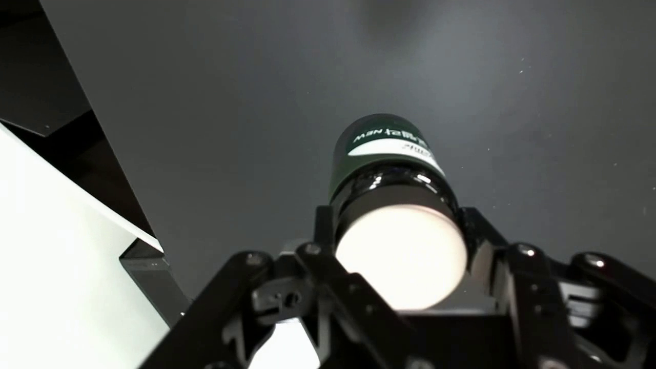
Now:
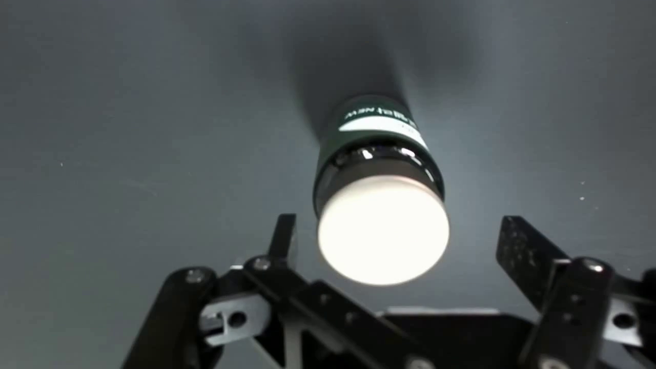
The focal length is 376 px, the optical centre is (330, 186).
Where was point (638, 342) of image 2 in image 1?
on the gripper
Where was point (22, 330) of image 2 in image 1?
[138, 120]
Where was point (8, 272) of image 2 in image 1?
[137, 74]
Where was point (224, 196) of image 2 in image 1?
[280, 35]
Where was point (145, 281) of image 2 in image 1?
[221, 93]
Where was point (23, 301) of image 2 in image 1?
[142, 97]
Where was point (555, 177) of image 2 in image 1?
[503, 51]
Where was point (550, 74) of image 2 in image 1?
out of view
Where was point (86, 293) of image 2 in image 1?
[183, 98]
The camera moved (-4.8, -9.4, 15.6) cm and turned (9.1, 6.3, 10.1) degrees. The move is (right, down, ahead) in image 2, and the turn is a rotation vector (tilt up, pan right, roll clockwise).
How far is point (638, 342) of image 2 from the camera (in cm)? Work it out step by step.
In image 1: it moves with the camera, so can't triangulate
Estimated depth ≈ 11.3 cm
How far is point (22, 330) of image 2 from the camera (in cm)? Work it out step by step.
In image 1: (138, 120)
Lens distortion: small
With the camera's turn undone = (138, 120) rotated by (-9.1, -6.3, -10.1) degrees = (81, 218)
Disparity in y = 218 - 330 = -112 px
Pixels from centre = 218 - 186 = 32 px
Depth = (focal length · move down - pixels from centre · move ahead) / disparity = (376 · (-9.4) - 32 · 15.6) / (-112) = (-3534.4 - 499.2) / (-112) = -4033.6 / (-112) = 36.0 cm
